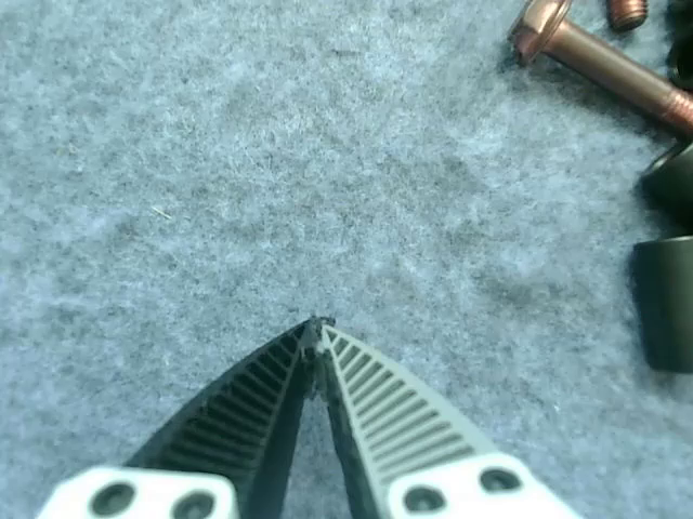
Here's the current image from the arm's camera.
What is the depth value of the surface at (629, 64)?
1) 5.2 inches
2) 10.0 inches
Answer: 1)
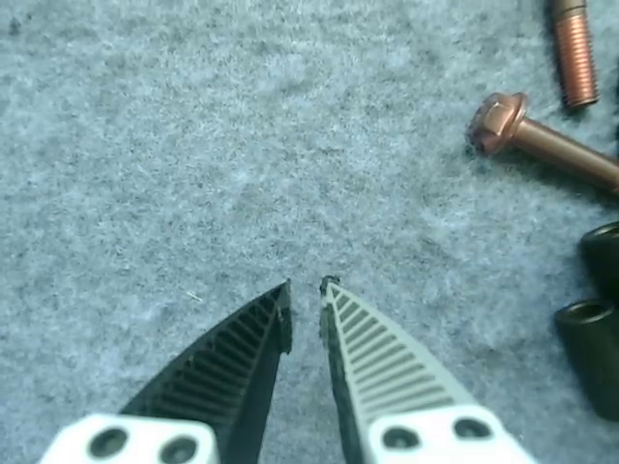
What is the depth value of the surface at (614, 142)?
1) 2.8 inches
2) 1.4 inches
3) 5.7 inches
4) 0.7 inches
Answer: 3)
